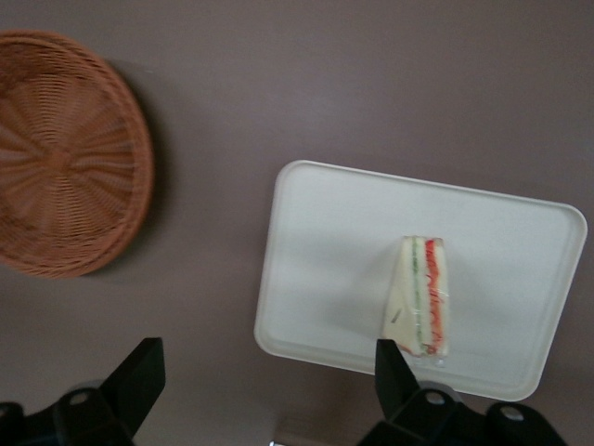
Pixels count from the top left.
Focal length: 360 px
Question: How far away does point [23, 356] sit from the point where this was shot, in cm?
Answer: Approx. 54.3 cm

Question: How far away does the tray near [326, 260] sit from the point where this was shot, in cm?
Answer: Approx. 47.1 cm

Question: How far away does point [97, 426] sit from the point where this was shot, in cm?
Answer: Approx. 8.8 cm

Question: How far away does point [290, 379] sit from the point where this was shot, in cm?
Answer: Approx. 50.7 cm

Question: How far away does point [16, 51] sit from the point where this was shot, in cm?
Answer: Approx. 42.1 cm

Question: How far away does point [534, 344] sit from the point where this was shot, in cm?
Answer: Approx. 46.3 cm

